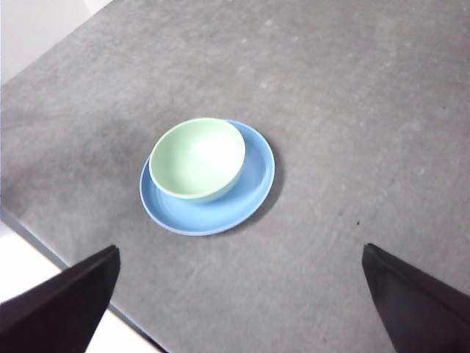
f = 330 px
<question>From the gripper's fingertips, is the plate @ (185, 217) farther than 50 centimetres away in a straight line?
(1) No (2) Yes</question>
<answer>1</answer>
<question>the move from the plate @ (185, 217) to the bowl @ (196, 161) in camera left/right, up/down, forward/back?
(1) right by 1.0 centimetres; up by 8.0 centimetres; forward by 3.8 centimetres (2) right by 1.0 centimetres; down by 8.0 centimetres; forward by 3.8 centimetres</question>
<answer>1</answer>
